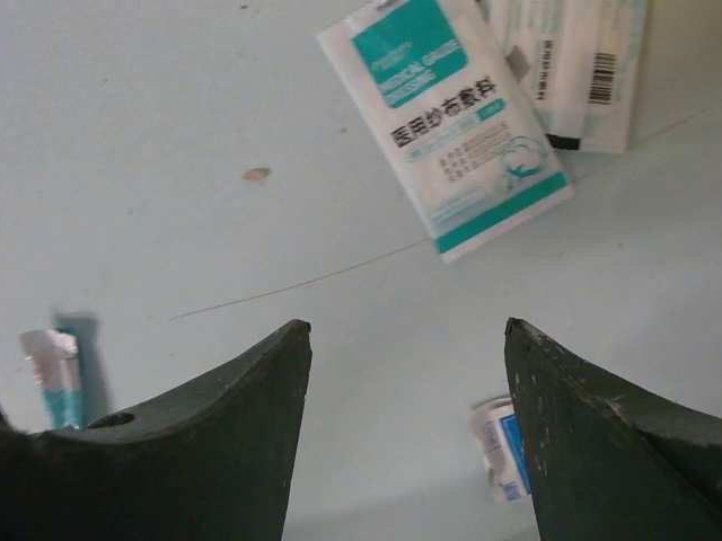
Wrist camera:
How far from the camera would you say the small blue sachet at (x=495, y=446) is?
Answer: ~214 mm
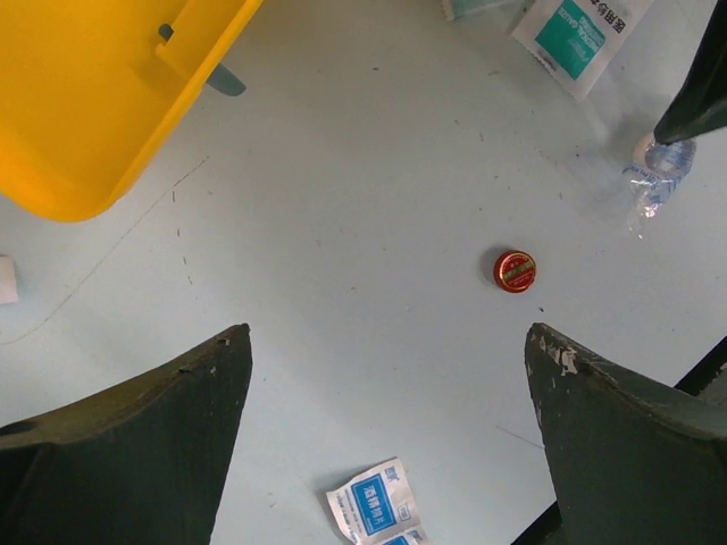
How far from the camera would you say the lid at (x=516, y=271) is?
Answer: ~291 mm
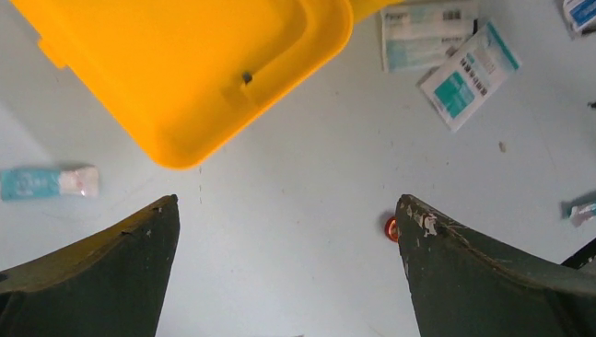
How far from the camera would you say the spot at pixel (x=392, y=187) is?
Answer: ~386 mm
